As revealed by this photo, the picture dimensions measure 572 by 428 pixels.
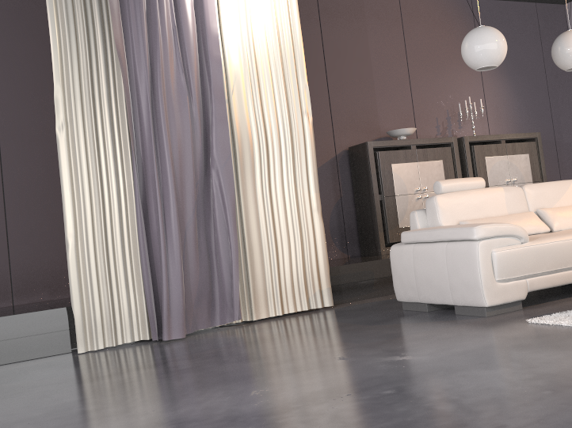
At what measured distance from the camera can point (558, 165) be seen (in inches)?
320

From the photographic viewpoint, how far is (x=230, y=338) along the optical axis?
4447mm

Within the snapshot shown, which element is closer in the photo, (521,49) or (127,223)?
(127,223)

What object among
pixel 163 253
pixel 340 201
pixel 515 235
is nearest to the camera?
pixel 515 235

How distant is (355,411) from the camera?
2380mm

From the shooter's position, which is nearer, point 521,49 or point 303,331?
point 303,331

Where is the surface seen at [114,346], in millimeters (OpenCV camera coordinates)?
(-1131, 877, 4763)

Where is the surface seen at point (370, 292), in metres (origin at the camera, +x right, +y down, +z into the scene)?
(0.69, 0.64, 5.75)

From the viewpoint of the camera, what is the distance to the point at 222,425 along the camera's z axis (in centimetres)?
244

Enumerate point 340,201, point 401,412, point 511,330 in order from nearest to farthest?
1. point 401,412
2. point 511,330
3. point 340,201

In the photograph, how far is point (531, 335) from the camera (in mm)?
3296

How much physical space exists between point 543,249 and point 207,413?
2.45 meters

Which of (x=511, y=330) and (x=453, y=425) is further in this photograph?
(x=511, y=330)

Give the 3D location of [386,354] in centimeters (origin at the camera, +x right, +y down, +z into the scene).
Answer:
(47, 66, 331)

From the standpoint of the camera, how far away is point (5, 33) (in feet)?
18.6

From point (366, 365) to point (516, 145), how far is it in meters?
4.91

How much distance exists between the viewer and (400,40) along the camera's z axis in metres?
7.29

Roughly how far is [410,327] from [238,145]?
194 centimetres

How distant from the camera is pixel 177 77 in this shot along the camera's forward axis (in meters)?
4.88

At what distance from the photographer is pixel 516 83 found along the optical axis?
794 centimetres

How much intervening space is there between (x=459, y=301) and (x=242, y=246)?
169 cm

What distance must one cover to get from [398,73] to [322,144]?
1.22m

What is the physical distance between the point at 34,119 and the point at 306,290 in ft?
8.47
